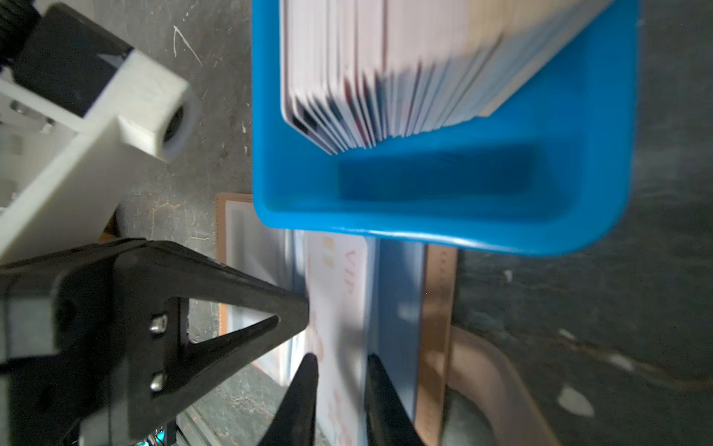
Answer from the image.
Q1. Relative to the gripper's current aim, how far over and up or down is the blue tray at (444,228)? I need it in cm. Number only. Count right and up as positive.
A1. [+2.2, +6.2]

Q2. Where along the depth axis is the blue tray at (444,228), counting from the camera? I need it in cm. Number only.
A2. 5.5

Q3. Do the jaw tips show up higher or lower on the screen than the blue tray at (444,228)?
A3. lower

